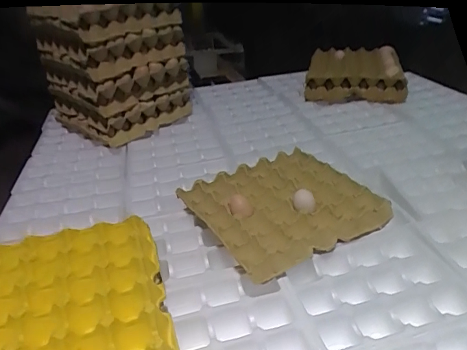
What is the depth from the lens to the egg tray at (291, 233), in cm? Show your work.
Edges: (176, 190), (392, 216)
Actual size parallel to the image plane ≈ 39.8 cm
Size in pixels = √((392 − 176)² + (216 − 190)²) = 218 px
Focal length ≈ 400 px
Depth = focal length × actual size / size in pixels = 400 × 39.8 / 218 = 73.0 cm
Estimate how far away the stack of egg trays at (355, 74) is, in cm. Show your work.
Edges: (304, 81), (407, 81)
Actual size parallel to the image plane ≈ 34.9 cm
Size in pixels = 407 − 304 = 103 px
Depth = focal length × actual size / size in pixels = 400 × 34.9 / 103 = 135.5 cm
